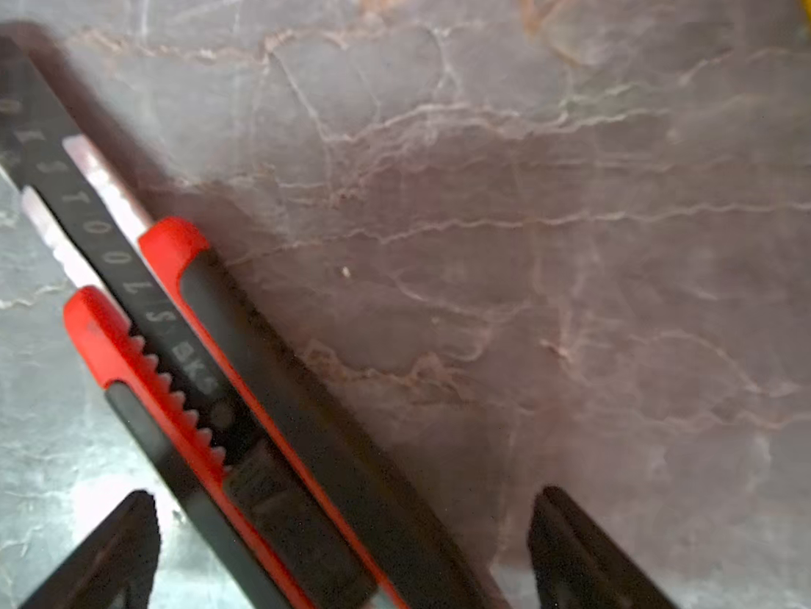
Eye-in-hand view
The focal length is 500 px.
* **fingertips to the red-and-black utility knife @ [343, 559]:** 0.7 centimeters
